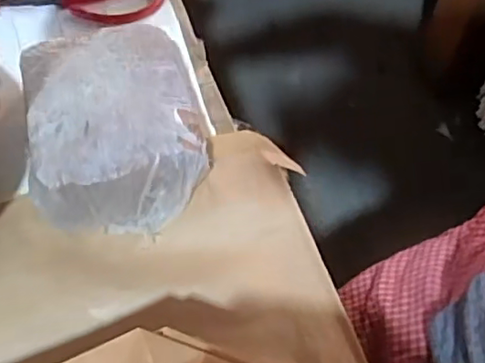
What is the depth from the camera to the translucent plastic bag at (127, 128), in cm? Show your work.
Opposite edges: (117, 27), (117, 233)
Real size parallel to the image plane ≈ 15.4 cm
Size in pixels = 233 - 27 = 206 px
Focal length ≈ 600 px
Depth = focal length * real size / size in pixels = 600 * 15.4 / 206 = 44.9 cm
